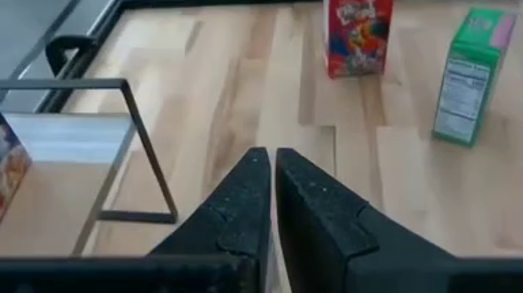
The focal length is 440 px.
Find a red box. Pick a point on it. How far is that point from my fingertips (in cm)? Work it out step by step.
Where the fingertips would meet: at (272, 166), depth: about 11.0 cm
Red box: at (356, 6), depth: about 49.4 cm
Forward = object depth - fingertip depth = 49.4 - 11.0 = 38.4 cm
Right of the fingertips: about 13.0 cm
Down from the fingertips: about -11.3 cm
Straight-line distance = sqrt(forward^2 + right^2 + down^2) = sqrt(38.4^2 + 13.0^2 + (-11.3)^2) = 42.1 cm
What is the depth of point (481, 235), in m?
0.378
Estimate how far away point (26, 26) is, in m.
2.571
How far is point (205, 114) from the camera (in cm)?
54.6
